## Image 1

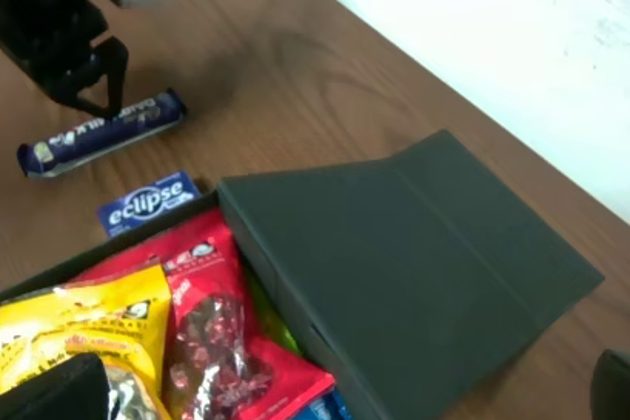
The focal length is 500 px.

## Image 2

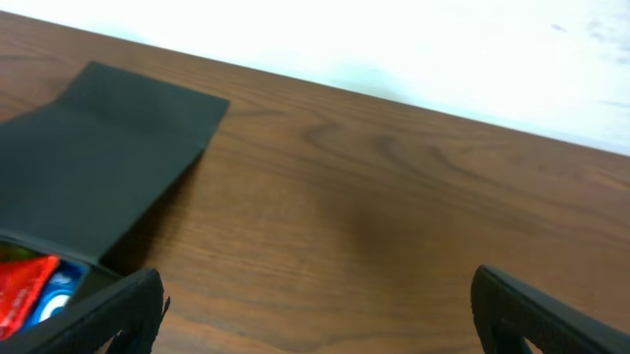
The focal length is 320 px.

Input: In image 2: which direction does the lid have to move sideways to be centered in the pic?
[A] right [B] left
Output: A
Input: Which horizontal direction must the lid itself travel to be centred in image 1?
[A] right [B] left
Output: B
